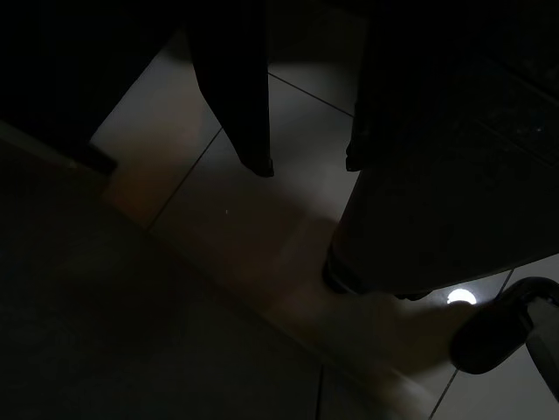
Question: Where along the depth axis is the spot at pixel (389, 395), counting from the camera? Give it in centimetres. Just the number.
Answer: 52.8

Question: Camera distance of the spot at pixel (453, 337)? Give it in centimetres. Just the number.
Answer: 53.7

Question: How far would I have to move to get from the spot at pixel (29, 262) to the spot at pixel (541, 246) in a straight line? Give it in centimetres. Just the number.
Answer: 21.7

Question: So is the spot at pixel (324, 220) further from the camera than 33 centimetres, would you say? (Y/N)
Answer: Y

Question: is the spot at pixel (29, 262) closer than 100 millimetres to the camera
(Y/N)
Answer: N

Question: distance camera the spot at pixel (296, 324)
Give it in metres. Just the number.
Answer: 0.567

